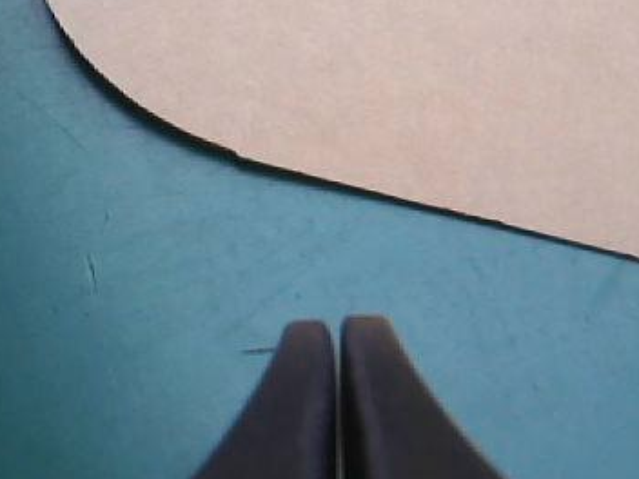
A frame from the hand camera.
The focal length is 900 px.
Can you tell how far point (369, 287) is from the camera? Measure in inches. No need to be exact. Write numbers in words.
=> ten inches
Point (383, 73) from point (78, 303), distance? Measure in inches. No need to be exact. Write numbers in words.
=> five inches
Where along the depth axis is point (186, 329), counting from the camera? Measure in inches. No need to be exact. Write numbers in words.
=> ten inches
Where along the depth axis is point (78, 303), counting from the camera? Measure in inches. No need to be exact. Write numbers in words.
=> ten inches
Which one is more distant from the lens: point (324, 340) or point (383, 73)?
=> point (383, 73)
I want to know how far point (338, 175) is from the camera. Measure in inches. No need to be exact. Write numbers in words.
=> ten inches
